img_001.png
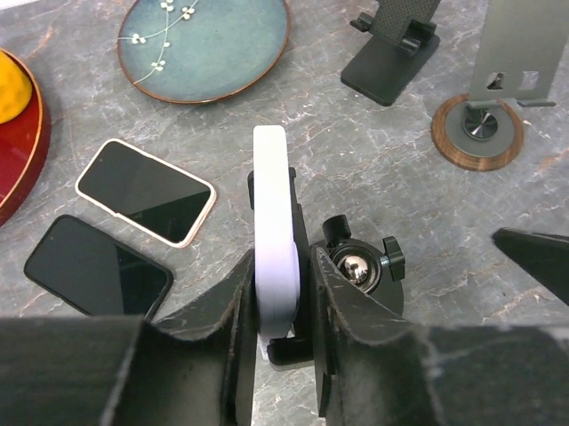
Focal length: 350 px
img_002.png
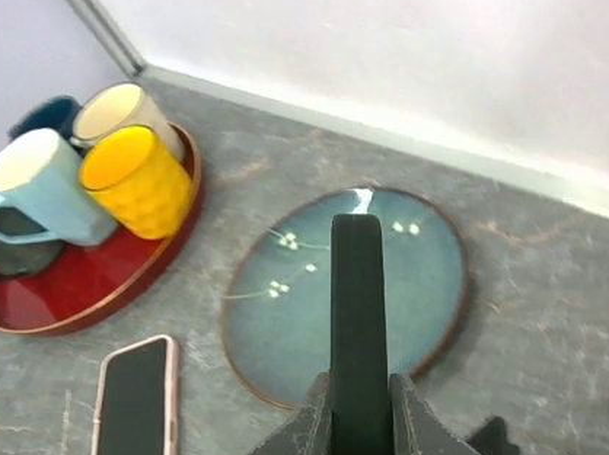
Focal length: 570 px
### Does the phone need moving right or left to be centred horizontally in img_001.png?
right

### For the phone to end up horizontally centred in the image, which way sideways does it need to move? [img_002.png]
right

